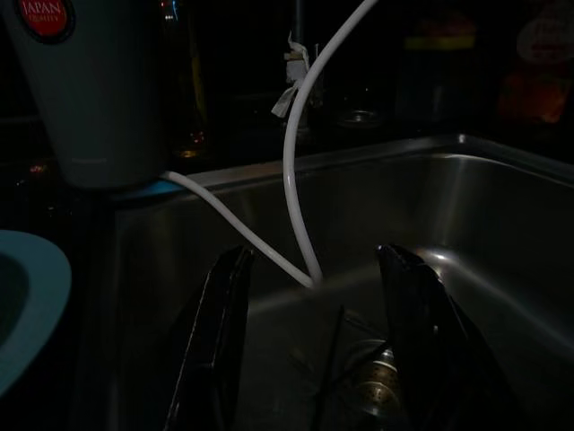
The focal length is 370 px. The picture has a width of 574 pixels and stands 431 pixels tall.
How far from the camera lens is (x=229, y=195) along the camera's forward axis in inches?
16.92

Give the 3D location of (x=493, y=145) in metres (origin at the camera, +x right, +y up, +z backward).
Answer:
(0.293, 0.094, -0.520)

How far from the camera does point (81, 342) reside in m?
0.198

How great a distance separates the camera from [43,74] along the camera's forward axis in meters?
0.305

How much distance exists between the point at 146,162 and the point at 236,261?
1.021ft

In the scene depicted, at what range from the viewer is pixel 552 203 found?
0.443 meters

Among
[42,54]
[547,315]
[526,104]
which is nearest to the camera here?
[42,54]

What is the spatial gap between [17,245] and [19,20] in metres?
0.179

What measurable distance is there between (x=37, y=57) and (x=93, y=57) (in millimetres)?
43

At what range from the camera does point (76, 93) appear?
1.024 feet

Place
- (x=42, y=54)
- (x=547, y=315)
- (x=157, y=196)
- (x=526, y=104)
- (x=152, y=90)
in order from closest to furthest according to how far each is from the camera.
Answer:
(x=42, y=54) → (x=152, y=90) → (x=157, y=196) → (x=547, y=315) → (x=526, y=104)

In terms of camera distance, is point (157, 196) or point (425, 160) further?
point (425, 160)

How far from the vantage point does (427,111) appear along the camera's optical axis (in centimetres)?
55.5

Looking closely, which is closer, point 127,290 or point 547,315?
point 127,290

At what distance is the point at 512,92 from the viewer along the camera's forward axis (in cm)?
53.1

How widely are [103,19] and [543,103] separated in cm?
55.3

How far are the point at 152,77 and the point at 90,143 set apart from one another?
8.6 centimetres

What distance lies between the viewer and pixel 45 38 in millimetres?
288

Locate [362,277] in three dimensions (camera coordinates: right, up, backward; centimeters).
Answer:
(11.3, -9.8, -55.1)

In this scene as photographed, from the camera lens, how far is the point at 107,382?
7.74 inches

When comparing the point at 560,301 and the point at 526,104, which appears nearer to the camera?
the point at 560,301

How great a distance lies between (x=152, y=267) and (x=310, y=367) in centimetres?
21.8

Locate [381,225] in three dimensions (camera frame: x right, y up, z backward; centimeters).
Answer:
(13.7, -1.9, -53.6)
